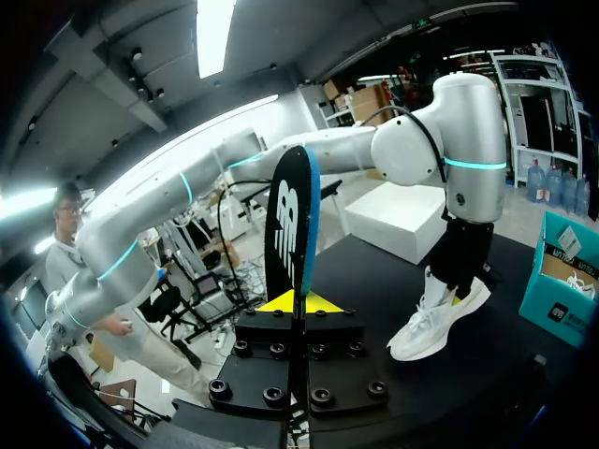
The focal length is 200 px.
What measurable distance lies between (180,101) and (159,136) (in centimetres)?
97.8

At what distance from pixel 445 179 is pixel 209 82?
4.872 metres

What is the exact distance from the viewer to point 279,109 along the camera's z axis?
176.14 inches

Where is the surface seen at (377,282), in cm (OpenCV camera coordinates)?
(25.2, 20.4, 59.5)

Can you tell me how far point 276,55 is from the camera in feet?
11.023

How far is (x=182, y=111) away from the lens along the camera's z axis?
361.4 cm

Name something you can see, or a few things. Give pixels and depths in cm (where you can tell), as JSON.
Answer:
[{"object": "insole", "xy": [291, 219]}, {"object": "shoe", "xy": [439, 317], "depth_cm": 28.2}]

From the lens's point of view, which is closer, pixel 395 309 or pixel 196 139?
pixel 395 309

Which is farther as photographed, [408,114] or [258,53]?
[258,53]

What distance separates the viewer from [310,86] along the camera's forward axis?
14.811 ft

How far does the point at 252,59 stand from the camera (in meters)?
3.162

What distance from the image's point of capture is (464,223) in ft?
0.705

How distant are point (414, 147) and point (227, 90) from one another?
5169 millimetres

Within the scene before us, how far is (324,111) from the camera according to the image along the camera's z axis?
479.4 cm

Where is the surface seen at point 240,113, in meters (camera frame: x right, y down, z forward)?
(-1.481, -2.606, 4.163)

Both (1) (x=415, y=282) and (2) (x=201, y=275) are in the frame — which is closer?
(1) (x=415, y=282)

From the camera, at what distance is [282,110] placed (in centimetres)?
449.9

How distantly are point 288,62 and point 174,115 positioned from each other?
10.365ft
